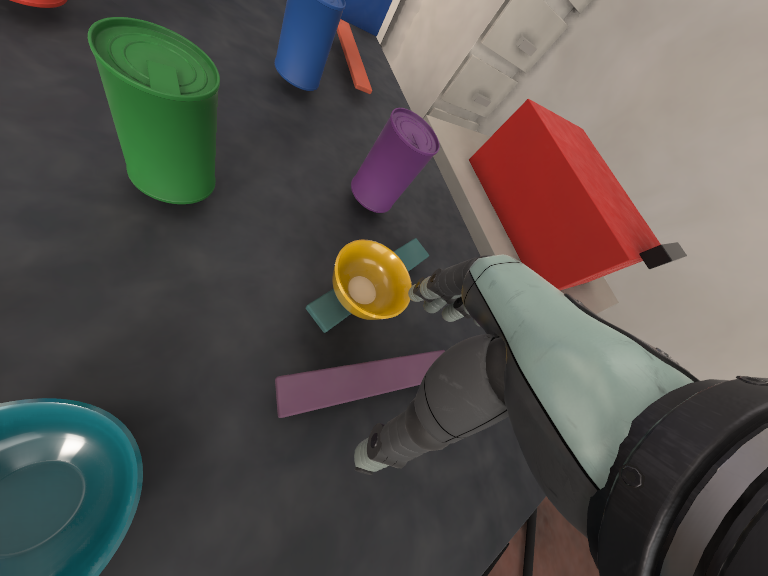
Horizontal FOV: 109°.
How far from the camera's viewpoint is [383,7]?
0.57 metres

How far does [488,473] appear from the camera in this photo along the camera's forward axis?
0.31 metres

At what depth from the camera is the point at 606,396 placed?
0.199 ft

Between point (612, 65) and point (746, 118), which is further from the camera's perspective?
point (612, 65)

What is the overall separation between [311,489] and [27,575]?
0.474ft

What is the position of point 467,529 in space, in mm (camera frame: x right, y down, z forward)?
(81, 234, 268)

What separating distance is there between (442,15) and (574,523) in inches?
91.29

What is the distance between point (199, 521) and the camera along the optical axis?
18.0 cm

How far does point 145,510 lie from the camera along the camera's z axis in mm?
171

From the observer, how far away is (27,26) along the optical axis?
0.25 meters

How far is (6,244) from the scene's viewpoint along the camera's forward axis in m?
0.19

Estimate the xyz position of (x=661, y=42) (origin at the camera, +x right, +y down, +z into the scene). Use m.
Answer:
(1.263, -1.117, 1.259)

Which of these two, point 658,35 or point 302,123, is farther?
point 658,35

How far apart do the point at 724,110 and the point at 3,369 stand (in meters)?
2.06

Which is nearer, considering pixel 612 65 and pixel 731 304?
pixel 731 304

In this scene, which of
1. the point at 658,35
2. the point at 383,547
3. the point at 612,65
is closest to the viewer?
the point at 383,547

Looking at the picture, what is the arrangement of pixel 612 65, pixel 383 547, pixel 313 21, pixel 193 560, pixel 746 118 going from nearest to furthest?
1. pixel 193 560
2. pixel 383 547
3. pixel 313 21
4. pixel 746 118
5. pixel 612 65

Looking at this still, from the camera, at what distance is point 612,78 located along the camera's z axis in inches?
55.43

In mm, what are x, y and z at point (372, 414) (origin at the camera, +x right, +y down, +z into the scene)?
(-11, 122, 267)

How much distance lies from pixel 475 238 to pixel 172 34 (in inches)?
26.35

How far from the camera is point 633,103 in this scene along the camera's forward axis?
1358mm

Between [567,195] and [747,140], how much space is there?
1196mm

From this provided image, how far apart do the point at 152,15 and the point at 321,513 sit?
1.827 ft
